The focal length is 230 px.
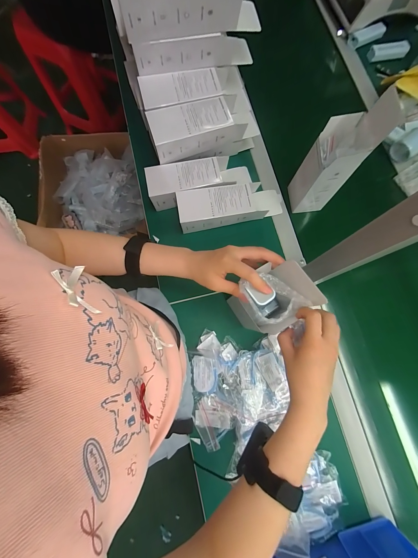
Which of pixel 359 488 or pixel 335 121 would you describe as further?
pixel 359 488

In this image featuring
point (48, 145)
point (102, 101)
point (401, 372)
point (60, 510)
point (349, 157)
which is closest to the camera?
point (60, 510)

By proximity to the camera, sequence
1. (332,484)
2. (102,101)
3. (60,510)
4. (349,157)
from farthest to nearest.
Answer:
(102,101) > (332,484) > (349,157) > (60,510)

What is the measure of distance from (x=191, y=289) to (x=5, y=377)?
0.414 metres

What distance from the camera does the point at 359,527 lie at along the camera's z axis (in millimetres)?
416

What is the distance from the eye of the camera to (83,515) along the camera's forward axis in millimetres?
139

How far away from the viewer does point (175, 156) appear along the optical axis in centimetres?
50.5

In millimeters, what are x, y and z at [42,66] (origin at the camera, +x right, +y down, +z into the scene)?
(-723, -920, 1002)

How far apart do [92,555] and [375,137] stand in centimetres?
55.4

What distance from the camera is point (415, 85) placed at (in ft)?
1.924

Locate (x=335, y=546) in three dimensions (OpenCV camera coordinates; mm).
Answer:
(220, 462, 401)

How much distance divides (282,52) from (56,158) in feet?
3.723

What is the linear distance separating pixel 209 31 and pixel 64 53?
3.247 feet

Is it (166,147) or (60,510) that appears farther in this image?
(166,147)

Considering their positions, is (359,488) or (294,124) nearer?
(359,488)

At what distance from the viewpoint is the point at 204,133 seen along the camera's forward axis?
463 millimetres

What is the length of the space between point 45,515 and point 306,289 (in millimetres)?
285

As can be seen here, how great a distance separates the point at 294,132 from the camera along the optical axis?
1022 millimetres

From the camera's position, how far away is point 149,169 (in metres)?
0.510

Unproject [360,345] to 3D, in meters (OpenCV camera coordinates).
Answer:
(0.602, 0.264, 0.920)

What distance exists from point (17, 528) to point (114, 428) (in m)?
0.071

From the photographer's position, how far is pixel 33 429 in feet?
0.438

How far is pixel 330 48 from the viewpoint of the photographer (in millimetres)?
780
